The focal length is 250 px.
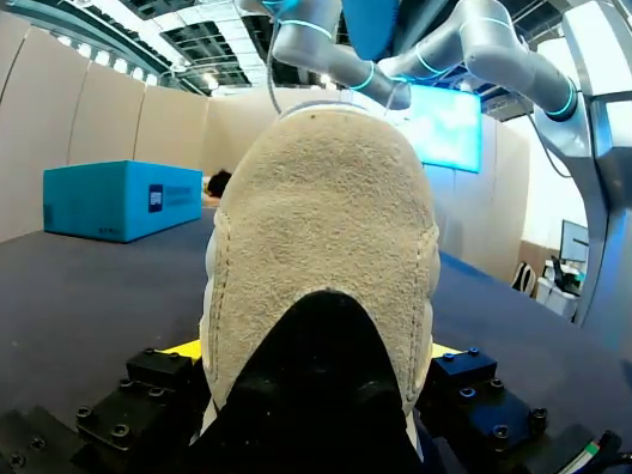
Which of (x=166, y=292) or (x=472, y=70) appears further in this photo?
(x=472, y=70)

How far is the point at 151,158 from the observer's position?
2.02 metres

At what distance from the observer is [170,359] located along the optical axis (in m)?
0.07

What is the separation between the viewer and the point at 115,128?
1.57m

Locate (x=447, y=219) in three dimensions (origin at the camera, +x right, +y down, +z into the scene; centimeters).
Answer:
(117.9, -16.0, 206.2)

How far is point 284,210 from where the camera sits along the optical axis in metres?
0.07

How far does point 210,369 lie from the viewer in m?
0.07

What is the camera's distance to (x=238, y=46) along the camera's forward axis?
3.31 metres

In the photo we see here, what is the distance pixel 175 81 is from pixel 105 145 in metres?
4.08

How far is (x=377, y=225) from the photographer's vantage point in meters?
0.07

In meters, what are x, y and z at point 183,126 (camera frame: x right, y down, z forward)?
(-1.389, -1.175, 2.225)

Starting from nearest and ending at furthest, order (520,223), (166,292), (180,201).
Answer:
1. (166,292)
2. (180,201)
3. (520,223)

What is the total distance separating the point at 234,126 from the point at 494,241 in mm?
2985

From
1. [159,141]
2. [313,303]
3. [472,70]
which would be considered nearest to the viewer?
[313,303]

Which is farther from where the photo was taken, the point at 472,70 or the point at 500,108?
the point at 500,108

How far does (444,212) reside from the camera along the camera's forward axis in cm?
204.7

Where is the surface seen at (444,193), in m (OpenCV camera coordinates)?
(1.132, -0.388, 2.005)

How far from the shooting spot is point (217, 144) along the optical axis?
2.42 m

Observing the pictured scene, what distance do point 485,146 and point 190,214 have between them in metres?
2.52

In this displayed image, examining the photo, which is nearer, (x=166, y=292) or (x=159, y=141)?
(x=166, y=292)

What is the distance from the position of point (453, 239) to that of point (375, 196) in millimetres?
2398

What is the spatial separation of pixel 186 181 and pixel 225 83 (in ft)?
18.45

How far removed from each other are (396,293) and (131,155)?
2598 mm
